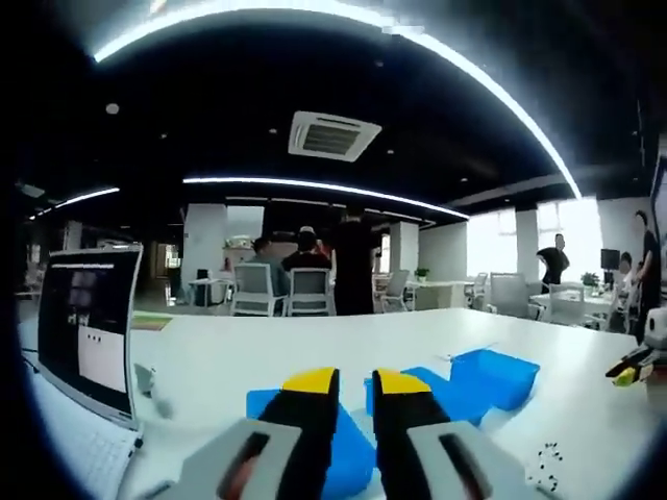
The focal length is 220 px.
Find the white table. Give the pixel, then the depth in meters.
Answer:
(261, 349), 0.548 meters

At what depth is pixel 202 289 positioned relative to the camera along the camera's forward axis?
337.5 centimetres

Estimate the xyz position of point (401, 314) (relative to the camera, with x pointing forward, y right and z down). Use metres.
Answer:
(1.104, 0.275, 0.226)

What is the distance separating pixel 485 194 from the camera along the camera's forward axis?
3.70 metres

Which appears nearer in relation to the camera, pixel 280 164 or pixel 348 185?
pixel 280 164

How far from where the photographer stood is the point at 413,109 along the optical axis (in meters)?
1.73

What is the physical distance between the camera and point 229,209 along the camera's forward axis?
3547 millimetres

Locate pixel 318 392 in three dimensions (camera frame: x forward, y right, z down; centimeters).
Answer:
(8.5, -1.3, 5.3)

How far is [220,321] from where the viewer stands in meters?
0.77

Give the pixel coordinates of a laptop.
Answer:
(89,333)

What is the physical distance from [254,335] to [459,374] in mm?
602

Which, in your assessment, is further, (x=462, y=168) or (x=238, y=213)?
(x=238, y=213)

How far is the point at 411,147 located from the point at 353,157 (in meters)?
0.79

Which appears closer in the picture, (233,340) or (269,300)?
(233,340)

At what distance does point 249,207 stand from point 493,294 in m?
4.06

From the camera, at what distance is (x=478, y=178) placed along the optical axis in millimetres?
3157

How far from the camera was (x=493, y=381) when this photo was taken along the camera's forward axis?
0.912 ft

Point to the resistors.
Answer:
[542, 467]

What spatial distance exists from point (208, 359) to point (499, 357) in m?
0.67

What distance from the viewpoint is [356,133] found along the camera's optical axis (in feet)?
6.87
